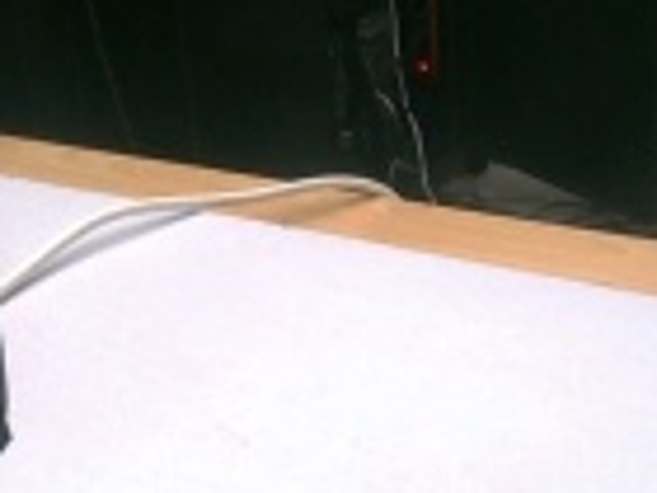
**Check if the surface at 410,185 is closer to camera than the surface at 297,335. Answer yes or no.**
no

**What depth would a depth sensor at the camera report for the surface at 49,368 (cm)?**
42.3 cm

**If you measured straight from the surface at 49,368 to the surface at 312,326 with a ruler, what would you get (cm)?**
11.0 cm

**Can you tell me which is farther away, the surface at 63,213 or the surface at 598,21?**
the surface at 598,21

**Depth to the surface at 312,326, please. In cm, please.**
44.7 cm

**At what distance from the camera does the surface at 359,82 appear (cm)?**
212.4 cm

